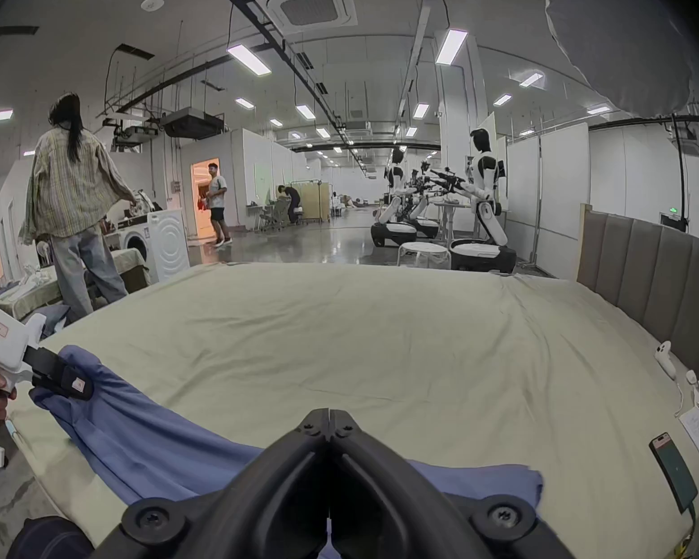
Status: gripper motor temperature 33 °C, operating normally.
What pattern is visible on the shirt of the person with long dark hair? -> Stripes
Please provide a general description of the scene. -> The photo shows a large, brightly lit indoor space with a bed covered by a pale sheet in the foreground and a piece of blue cloth lying on it. Black gripper jaws are visible at the bottom, and another gripper holds the cloth at the left. Several people, a white front-loading washing machine and black-and-white robots can be seen in the background.
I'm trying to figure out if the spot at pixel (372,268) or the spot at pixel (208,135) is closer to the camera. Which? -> The spot at pixel (372,268)
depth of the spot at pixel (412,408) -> 32.4 centimeters
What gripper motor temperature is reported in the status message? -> 33 °C
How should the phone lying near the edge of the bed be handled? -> Grip it gently by its sides, avoiding pressure on the screen, and keep it from sliding off the edge.
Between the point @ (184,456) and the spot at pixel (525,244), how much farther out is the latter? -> 294.2 centimeters
